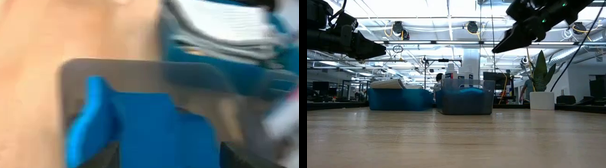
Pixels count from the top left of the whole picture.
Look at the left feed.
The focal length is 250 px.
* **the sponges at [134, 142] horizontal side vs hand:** left
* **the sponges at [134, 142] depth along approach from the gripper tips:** 0.120 meters
